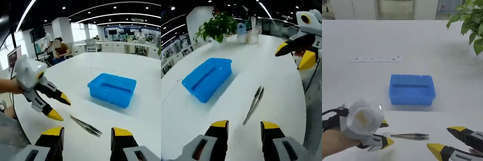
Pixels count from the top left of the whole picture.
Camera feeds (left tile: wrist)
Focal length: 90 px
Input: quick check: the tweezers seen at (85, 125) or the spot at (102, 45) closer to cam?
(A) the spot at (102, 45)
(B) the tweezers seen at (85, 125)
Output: B
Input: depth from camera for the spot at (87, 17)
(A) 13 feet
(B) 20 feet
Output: A
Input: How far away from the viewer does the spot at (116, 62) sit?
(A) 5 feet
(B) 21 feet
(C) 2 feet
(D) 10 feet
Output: C
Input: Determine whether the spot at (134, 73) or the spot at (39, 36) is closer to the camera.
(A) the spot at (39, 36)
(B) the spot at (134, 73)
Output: B
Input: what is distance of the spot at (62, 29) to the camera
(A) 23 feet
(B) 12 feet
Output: B
